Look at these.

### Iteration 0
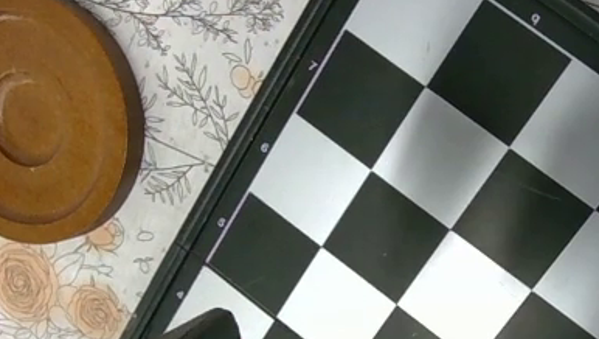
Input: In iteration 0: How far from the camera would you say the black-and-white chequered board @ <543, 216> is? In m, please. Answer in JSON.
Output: {"value_m": 0.219}
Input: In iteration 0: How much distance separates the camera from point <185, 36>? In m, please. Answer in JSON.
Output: {"value_m": 0.293}

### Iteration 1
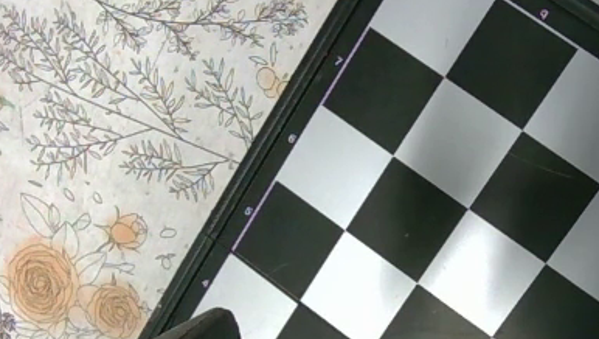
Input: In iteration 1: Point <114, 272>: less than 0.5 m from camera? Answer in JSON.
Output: {"value": true}
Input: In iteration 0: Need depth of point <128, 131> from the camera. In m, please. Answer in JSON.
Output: {"value_m": 0.298}
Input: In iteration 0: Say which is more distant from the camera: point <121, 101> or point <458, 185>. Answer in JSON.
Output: {"value": "point <121, 101>"}
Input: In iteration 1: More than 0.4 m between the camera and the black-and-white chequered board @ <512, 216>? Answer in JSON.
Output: {"value": false}
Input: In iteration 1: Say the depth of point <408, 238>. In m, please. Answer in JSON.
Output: {"value_m": 0.258}
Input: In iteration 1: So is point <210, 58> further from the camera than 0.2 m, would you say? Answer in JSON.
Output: {"value": true}
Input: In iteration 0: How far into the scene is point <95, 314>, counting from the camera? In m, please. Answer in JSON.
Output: {"value_m": 0.329}
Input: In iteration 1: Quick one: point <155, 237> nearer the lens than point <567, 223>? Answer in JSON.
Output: {"value": false}
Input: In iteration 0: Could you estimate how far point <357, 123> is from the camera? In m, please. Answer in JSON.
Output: {"value_m": 0.244}
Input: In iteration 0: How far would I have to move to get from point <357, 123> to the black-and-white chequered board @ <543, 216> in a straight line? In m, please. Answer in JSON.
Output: {"value_m": 0.074}
